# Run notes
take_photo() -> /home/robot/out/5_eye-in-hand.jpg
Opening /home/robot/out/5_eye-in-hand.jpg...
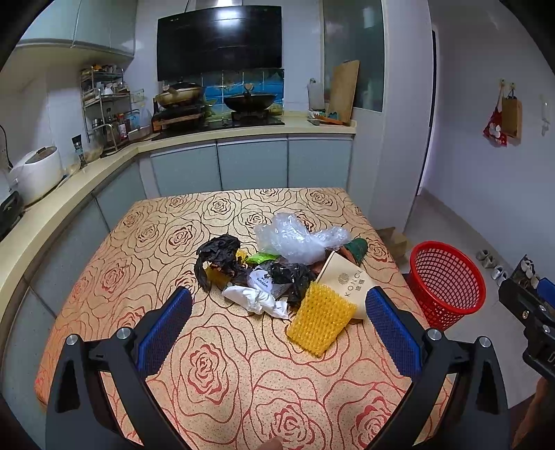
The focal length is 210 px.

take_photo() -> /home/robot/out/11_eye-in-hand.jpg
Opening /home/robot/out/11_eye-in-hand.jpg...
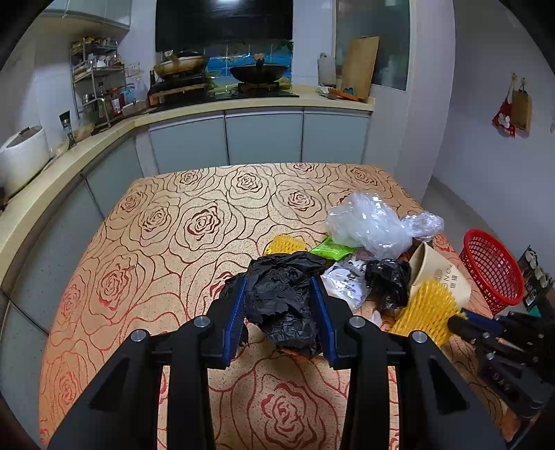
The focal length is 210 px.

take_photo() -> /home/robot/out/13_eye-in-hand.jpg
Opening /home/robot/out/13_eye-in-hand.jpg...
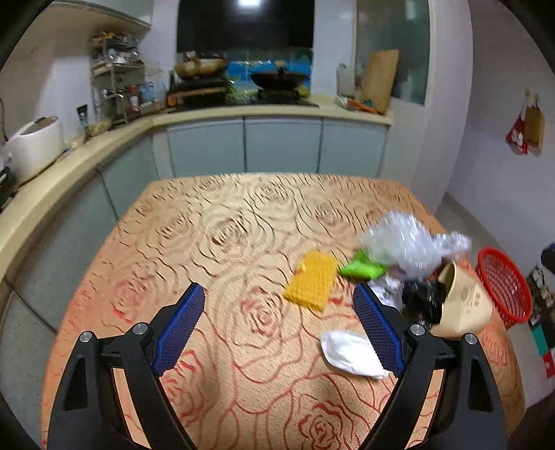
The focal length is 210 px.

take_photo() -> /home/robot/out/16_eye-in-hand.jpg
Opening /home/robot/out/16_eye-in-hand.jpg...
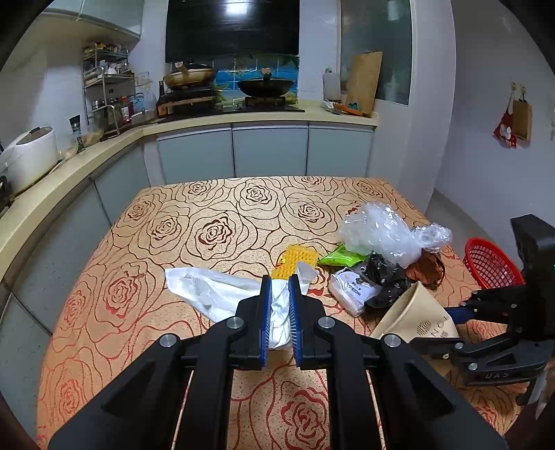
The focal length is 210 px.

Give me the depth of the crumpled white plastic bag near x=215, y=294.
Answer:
11.8 centimeters
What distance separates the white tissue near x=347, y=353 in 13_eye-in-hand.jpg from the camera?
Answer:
16.0 centimeters
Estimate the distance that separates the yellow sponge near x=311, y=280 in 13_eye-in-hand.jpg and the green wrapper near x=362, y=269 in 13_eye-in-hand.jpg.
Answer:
6.2 centimeters
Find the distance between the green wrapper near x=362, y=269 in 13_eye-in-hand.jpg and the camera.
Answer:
23.2 centimeters
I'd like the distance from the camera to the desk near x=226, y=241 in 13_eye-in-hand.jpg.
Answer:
30.5 centimeters
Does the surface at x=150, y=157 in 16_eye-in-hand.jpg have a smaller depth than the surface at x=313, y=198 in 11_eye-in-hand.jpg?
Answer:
no
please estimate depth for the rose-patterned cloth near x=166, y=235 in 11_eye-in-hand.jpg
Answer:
30.4 centimeters
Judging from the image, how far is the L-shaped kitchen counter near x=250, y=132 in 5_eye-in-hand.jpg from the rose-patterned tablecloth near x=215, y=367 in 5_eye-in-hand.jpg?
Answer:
100.1 centimeters
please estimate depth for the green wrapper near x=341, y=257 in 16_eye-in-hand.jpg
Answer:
24.9 centimeters
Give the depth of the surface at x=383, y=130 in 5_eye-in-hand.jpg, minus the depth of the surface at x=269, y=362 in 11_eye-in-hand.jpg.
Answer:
63.6 centimeters
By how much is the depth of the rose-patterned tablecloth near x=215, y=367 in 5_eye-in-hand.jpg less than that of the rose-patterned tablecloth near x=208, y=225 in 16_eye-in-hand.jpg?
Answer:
13.7 centimeters
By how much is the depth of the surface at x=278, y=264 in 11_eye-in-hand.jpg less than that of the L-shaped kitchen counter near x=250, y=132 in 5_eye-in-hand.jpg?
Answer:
85.4 centimeters
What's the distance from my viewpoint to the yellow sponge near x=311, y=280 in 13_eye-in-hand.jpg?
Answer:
23.8 centimeters
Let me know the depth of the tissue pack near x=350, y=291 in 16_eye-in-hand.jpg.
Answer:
21.7 centimeters
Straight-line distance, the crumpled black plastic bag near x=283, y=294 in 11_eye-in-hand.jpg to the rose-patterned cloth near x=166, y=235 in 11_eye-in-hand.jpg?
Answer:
26.5 centimeters
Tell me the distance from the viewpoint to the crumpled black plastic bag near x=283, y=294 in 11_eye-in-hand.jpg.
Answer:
10.6 centimeters
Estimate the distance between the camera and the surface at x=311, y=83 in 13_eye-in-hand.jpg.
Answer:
120.8 centimeters
